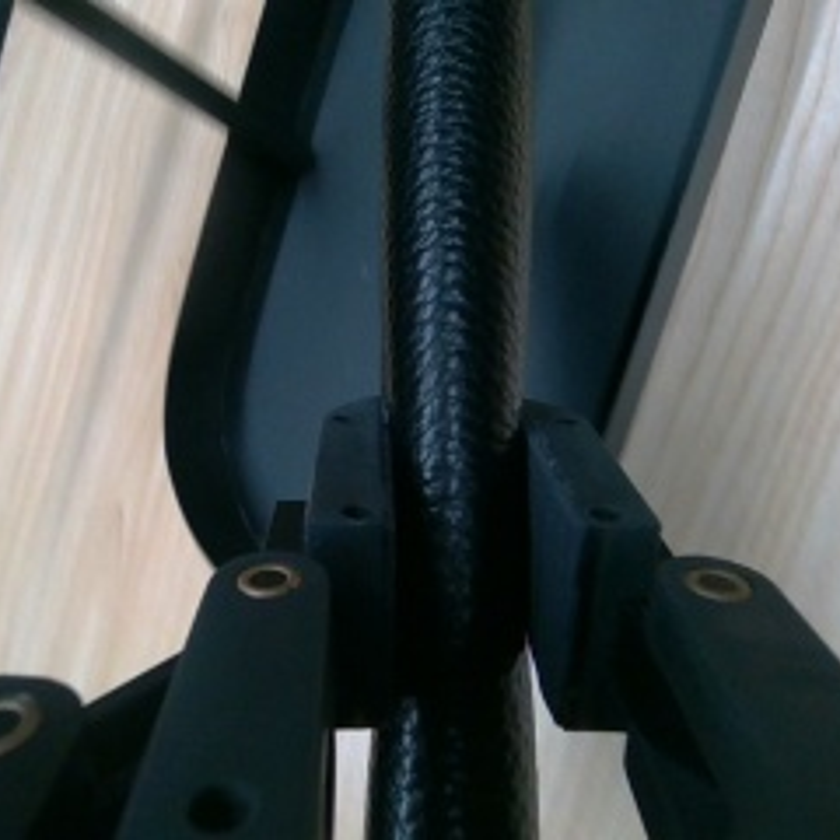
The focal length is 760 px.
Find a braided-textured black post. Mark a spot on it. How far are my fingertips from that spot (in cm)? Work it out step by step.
Where the fingertips would meet: at (439, 471), depth ≈ 11.4 cm
Braided-textured black post: at (456, 264), depth ≈ 9.7 cm
Forward = object depth - fingertip depth = 9.7 - 11.4 = -1.7 cm
Right of the fingertips ≈ 0.1 cm
Down from the fingertips ≈ -2.7 cm
Distance = √(forward² + right² + down²) = √((-1.7)² + 0.1² + (-2.7)²) = 3.2 cm
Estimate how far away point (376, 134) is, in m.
0.266
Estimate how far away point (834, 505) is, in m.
0.188
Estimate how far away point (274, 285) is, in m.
0.283
